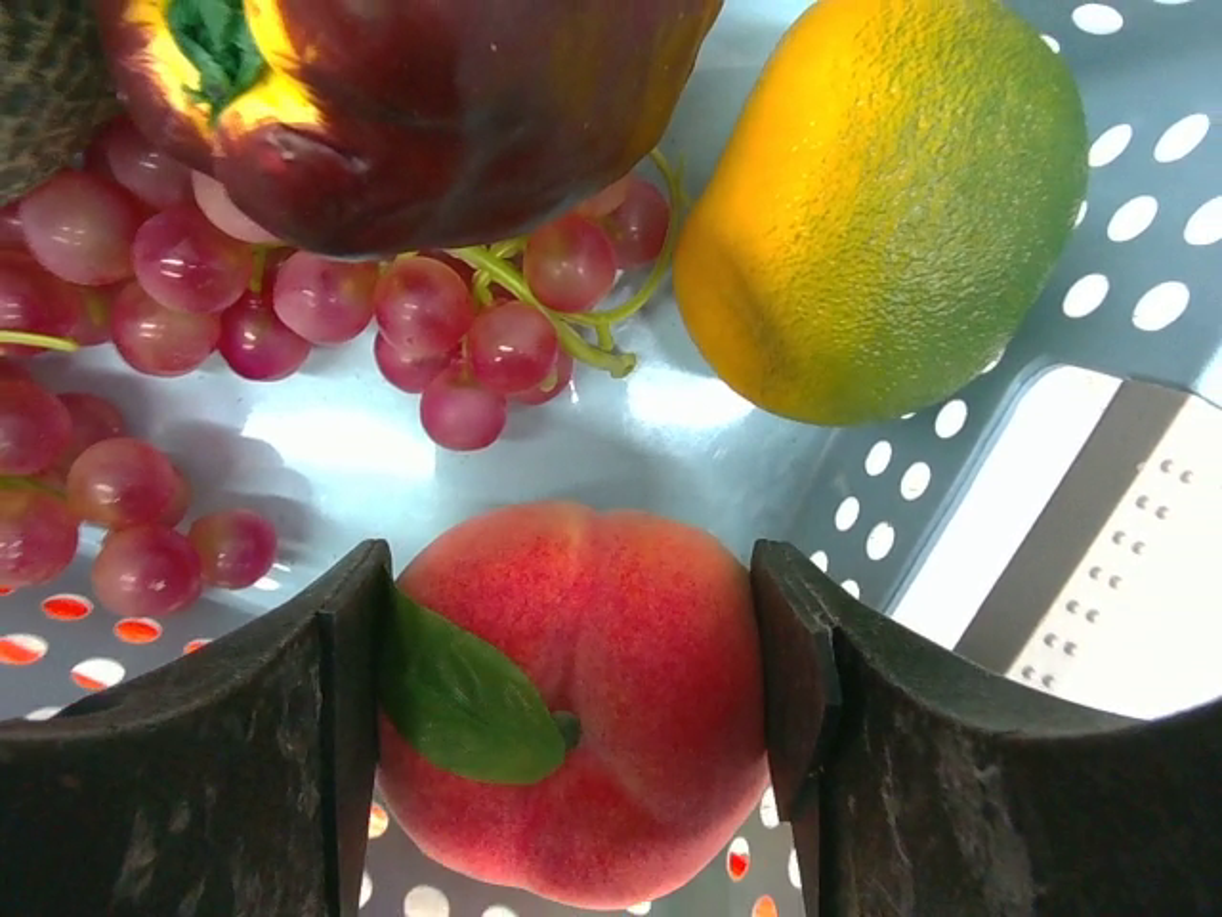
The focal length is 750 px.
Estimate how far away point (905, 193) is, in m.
0.114
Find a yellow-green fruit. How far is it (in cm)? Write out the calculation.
Location: (888, 201)
Endpoints: (734, 130), (1042, 288)
Span in pixels = √((1042 - 734)² + (288 - 130)²) = 346 px
Actual span ≈ 5.8 cm
Depth = focal length × actual span / span in pixels = 750 × 5.8 / 346 = 12.6 cm
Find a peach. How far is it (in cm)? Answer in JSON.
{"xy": [592, 726], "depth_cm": 11.3}
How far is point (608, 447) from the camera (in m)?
0.188
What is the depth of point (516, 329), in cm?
14.8
